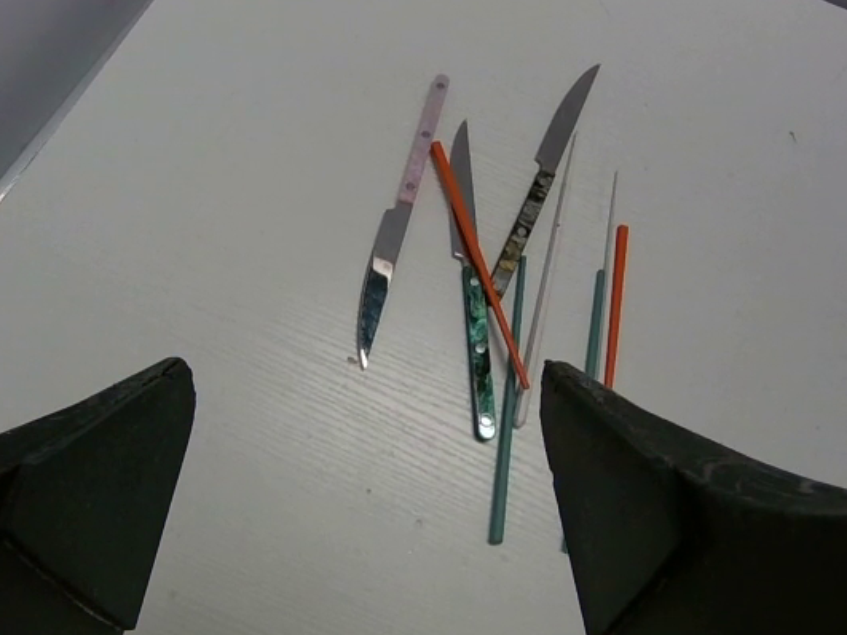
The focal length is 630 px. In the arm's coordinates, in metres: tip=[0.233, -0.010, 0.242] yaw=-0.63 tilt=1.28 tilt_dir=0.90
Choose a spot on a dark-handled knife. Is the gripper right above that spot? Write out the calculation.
Dark-handled knife: pixel (555, 139)
Going straight down, the gripper lands at: (315, 484)
Gap right in the picture ≈ 0.166 m
Gap up in the picture ≈ 0.254 m
Picture right, in the arm's axes = (cos(yaw), sin(yaw)) = (cos(-0.63), sin(-0.63)) = (0.808, -0.589)
Picture up, in the arm's axes = (-sin(yaw), cos(yaw)) = (0.589, 0.808)
Move = gap right · picture right + gap up · picture up = 0.166 · (0.808, -0.589) + 0.254 · (0.589, 0.808) = (0.284, 0.107) m
Target = tip + move = (0.233, -0.010) + (0.284, 0.107) = (0.517, 0.097) m
Length of the move = √(0.284² + 0.107²) = 0.303 m
Lined up (within 0.02 m)? 0.303 ≥ 0.02, so no
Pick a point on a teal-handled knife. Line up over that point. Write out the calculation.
Teal-handled knife: pixel (474, 305)
Going straight down, the gripper lands at: (315, 484)
Gap right in the picture ≈ 0.097 m
Gap up in the picture ≈ 0.114 m
Picture right, in the arm's axes = (cos(yaw), sin(yaw)) = (cos(-0.63), sin(-0.63)) = (0.808, -0.589)
Picture up, in the arm's axes = (-sin(yaw), cos(yaw)) = (0.589, 0.808)
Move = gap right · picture right + gap up · picture up = 0.097 · (0.808, -0.589) + 0.114 · (0.589, 0.808) = (0.146, 0.035) m
Target = tip + move = (0.233, -0.010) + (0.146, 0.035) = (0.379, 0.025) m
Length of the move = √(0.146² + 0.035²) = 0.150 m
Lined up before moving (within 0.02 m)? 0.150 ≥ 0.02, so no
